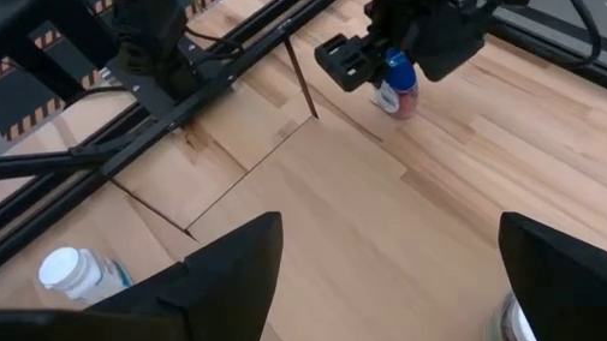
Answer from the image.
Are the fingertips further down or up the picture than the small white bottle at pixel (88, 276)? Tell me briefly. The fingertips are further up in the picture.
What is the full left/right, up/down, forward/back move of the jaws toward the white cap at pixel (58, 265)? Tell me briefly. Shift 309 millimetres to the left, 176 millimetres down and 227 millimetres forward.
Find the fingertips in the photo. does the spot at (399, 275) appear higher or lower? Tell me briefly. The spot at (399, 275) is lower in the photo.
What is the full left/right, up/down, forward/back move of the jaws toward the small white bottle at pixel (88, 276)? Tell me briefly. Shift 287 millimetres to the left, 193 millimetres down and 232 millimetres forward.
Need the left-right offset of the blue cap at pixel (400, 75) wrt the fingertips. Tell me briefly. Something like 37 millimetres to the right.
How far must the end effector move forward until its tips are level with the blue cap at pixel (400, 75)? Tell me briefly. Estimated 365 millimetres.
